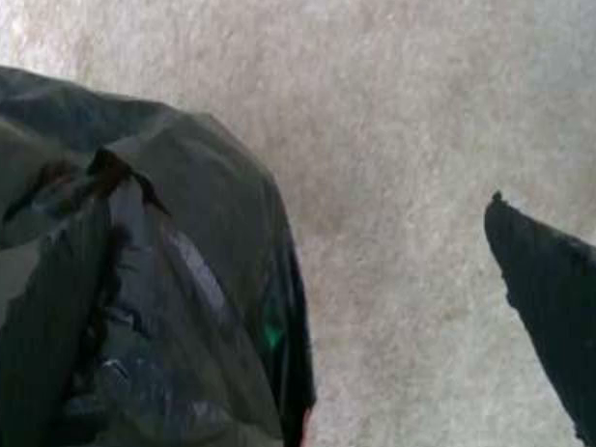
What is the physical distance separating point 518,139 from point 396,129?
66mm

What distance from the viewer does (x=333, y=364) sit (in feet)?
1.069

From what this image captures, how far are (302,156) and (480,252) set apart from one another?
4.67 inches

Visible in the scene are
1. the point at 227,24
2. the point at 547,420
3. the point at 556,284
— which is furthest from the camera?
the point at 227,24

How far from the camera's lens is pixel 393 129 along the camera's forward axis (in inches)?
11.66

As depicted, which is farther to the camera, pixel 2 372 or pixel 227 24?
pixel 227 24

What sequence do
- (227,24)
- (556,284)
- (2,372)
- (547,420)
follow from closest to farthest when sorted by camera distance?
1. (2,372)
2. (556,284)
3. (547,420)
4. (227,24)

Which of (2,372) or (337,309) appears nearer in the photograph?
(2,372)

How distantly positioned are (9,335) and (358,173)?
0.251 meters

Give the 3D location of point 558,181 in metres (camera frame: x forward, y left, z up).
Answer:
(0.266, -0.140, 0.017)

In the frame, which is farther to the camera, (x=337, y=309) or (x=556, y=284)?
(x=337, y=309)

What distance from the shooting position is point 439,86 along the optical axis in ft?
0.932

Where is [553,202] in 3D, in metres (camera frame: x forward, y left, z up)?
(0.268, -0.138, 0.009)

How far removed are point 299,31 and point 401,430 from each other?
20.7cm

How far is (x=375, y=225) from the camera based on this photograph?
0.307 m

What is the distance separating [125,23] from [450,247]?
275 millimetres

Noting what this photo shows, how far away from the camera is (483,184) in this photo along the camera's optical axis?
28.0 centimetres

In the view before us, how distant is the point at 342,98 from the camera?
0.306m

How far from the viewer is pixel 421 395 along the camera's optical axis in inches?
12.02

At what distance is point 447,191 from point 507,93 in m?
0.051

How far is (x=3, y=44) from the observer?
423 millimetres

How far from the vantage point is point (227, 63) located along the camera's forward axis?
33.5cm

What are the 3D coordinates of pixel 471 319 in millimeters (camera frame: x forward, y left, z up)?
(290, -103, -43)
